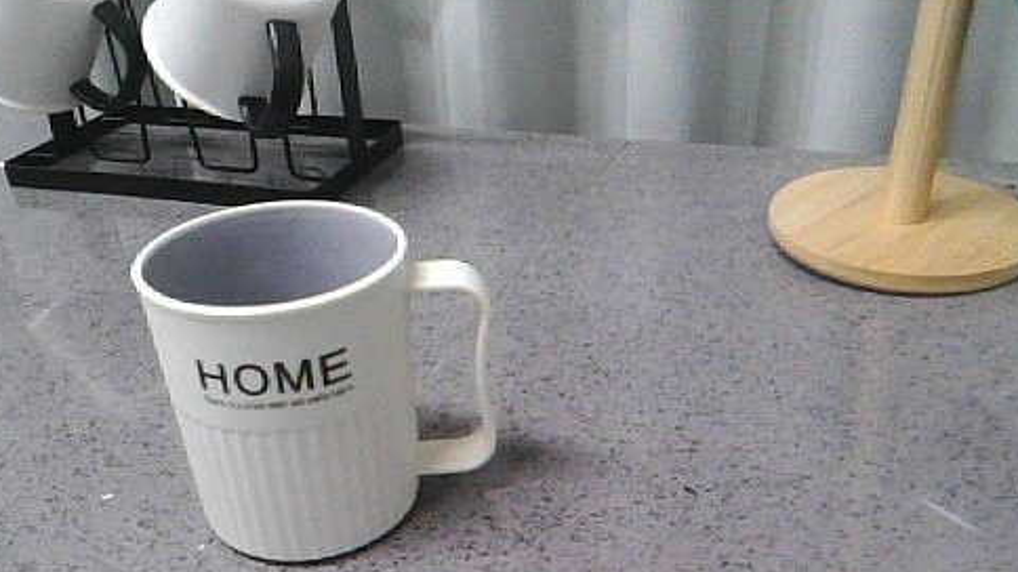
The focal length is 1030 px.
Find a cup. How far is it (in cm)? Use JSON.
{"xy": [287, 364], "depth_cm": 29.6}
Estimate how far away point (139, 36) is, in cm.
59.9
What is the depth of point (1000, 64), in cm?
61.7
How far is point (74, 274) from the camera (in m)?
0.550
